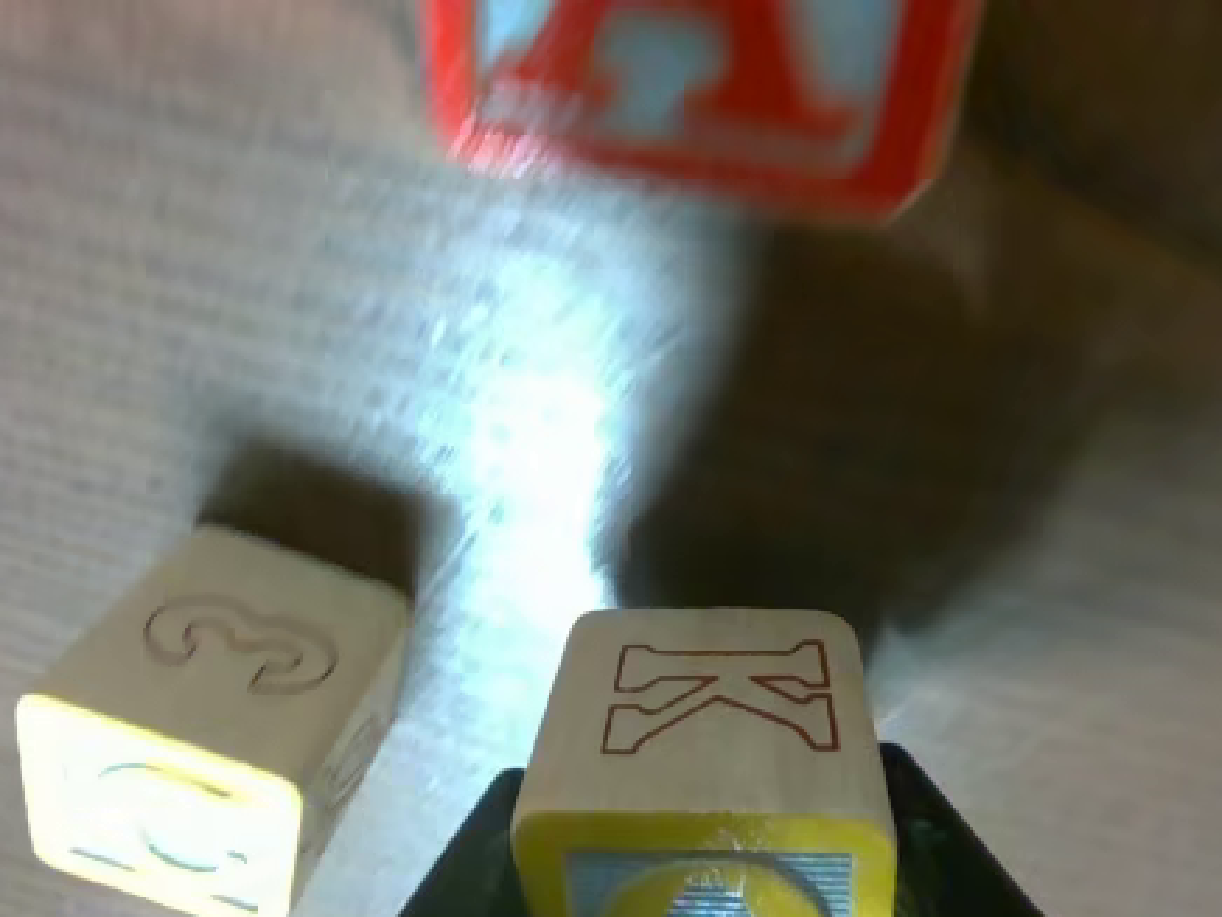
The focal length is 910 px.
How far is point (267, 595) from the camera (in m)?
0.106
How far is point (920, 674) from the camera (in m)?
0.108
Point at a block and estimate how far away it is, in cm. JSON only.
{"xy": [208, 713], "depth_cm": 9.2}
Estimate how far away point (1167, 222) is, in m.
0.078
